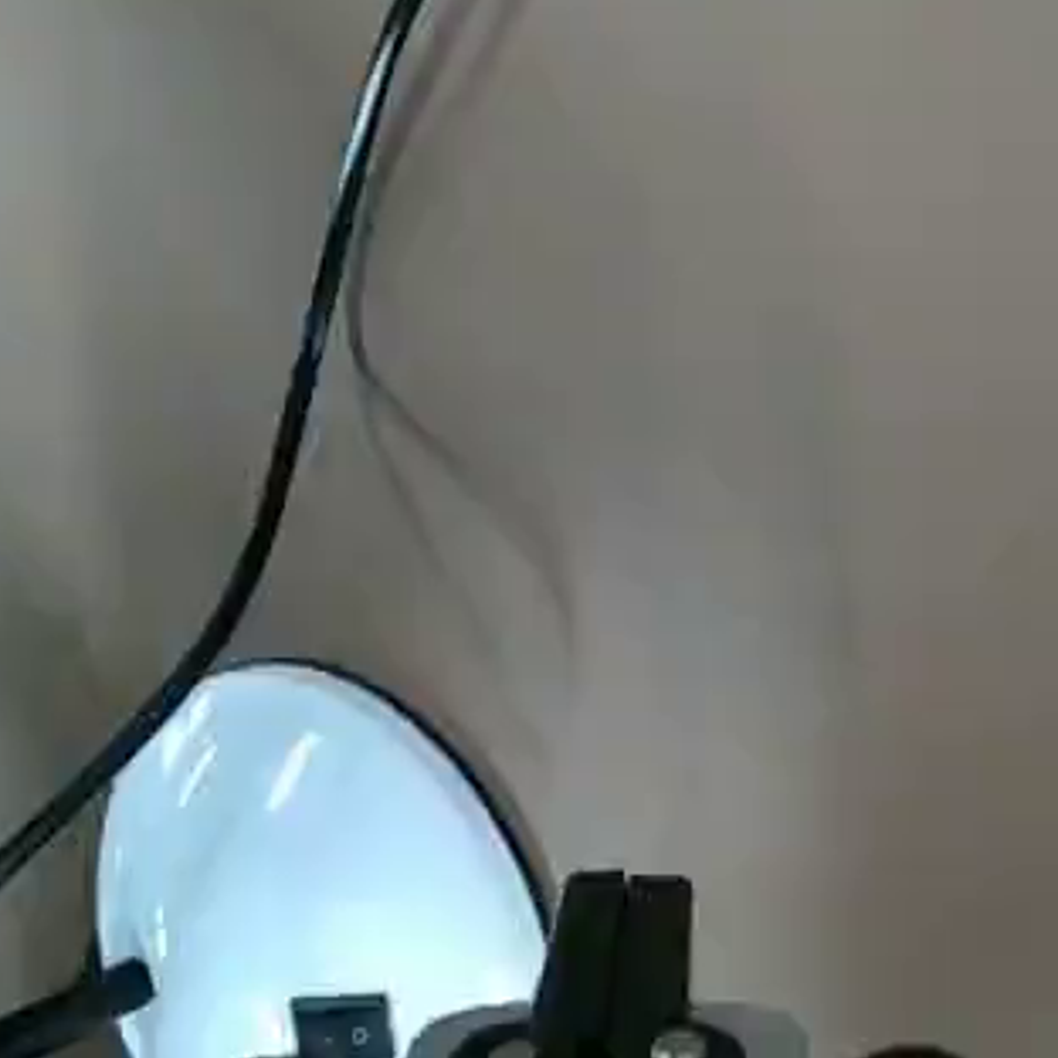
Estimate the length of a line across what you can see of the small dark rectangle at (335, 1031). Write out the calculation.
True size ≈ 2.0 cm
Edges: (301, 1034), (393, 1027)
Size in the image = √((393 - 301)² + (1034 - 1027)²) = 92 px
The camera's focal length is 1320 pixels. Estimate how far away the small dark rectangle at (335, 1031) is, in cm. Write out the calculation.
Distance = focal length · true size / size in the image = 1320 · 2.0 / 92 = 28.7 cm
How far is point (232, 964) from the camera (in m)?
0.303
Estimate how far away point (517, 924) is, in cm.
27.7
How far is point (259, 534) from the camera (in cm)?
30.9
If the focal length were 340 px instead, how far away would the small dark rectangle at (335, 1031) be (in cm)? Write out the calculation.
Distance = focal length · true size / size in the image = 340 · 2.0 / 92 = 7.4 cm
